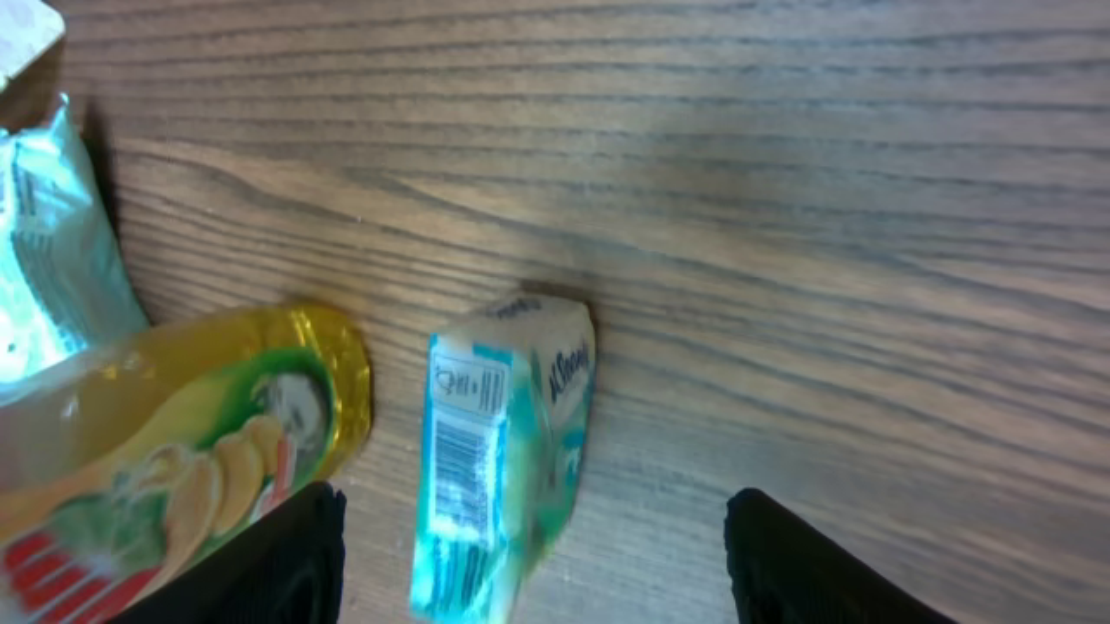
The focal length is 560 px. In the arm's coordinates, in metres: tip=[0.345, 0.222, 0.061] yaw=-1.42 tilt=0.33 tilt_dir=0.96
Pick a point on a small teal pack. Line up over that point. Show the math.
Small teal pack: pixel (503, 453)
Where the gripper would land: (611, 382)
Gap right in the picture ≈ -0.014 m
Gap up in the picture ≈ 0.001 m
Picture right, in the arm's axes = (cos(yaw), sin(yaw)) = (cos(-1.42), sin(-1.42)) = (0.150, -0.989)
Picture up, in the arm's axes = (-sin(yaw), cos(yaw)) = (0.989, 0.150)
Move = gap right · picture right + gap up · picture up = -0.014 · (0.150, -0.989) + 0.001 · (0.989, 0.150) = (-0.001, 0.014) m
New position = tip + move = (0.345, 0.222) + (-0.001, 0.014) = (0.344, 0.236) m
Distance to move = √((-0.001)² + 0.014²) = 0.014 m
Lined up to begin with (within 0.02 m)? 0.014 < 0.02, so yes
